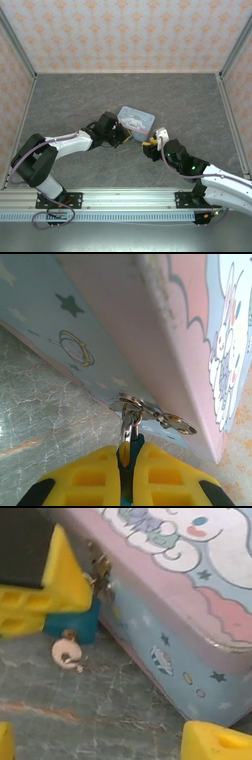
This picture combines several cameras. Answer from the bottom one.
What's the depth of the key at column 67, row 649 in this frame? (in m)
0.195 m or so.
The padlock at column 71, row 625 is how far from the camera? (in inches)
I'd estimate 7.6 in.
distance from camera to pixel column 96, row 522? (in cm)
Its depth is about 20.6 cm.
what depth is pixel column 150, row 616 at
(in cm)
It's about 19.7 cm away.
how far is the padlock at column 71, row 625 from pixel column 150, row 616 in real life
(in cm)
roughly 3.7 cm
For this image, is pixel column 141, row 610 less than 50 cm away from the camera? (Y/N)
Y.
